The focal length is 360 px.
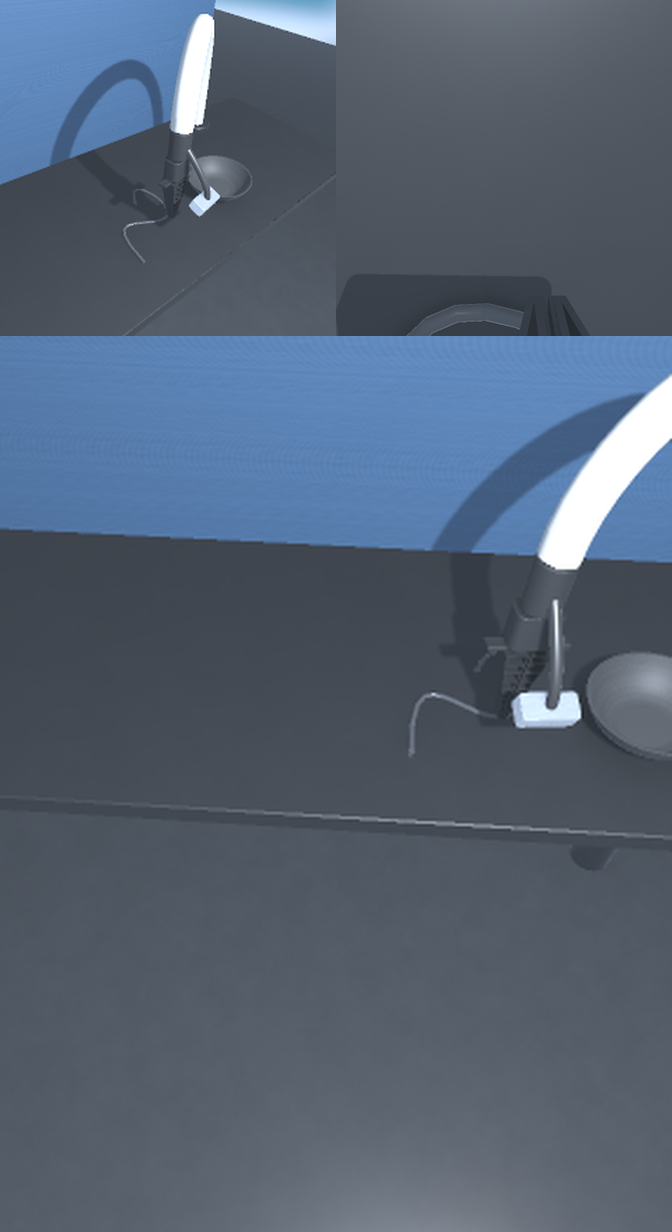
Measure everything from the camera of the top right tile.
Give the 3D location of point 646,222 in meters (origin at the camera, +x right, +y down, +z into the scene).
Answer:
(0.051, 0.020, 0.126)

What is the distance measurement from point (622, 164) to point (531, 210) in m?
0.034

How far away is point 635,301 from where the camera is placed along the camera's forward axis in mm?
138

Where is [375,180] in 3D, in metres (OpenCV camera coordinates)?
(-0.040, 0.004, 0.113)

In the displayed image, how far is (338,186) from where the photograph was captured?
0.113m

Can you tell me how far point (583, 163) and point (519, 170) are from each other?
21 mm

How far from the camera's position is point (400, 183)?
0.114 metres

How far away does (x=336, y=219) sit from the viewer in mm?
116

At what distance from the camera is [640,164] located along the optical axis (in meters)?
0.119

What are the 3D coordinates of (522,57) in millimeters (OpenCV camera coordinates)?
(5, -32, 105)

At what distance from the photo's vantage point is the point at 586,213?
0.123 metres

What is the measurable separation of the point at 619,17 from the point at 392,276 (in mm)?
110

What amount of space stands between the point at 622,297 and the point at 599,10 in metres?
0.102

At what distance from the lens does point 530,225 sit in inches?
4.84

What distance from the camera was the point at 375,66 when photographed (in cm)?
10.2

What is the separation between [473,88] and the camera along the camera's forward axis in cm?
10.7
